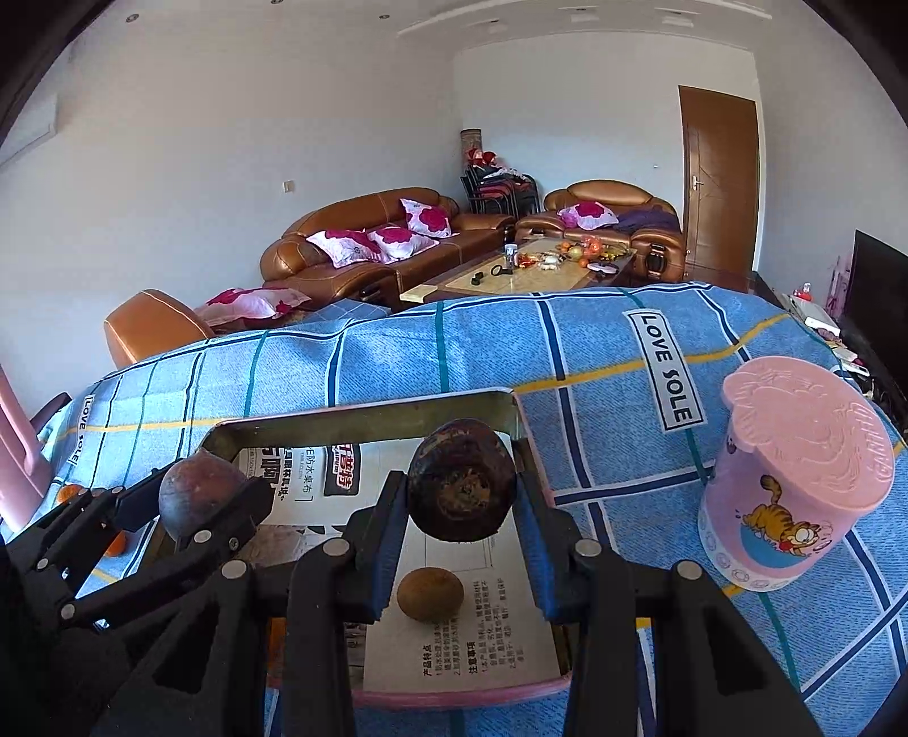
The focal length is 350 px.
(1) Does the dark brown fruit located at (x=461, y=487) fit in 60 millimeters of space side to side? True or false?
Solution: True
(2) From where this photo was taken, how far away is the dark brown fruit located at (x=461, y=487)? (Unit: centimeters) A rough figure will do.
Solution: Looks like 11 centimeters.
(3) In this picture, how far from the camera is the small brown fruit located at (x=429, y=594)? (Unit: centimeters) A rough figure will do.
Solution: Maybe 13 centimeters.
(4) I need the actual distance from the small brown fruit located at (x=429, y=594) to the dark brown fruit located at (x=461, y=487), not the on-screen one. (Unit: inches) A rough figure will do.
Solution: Somewhere around 2 inches.
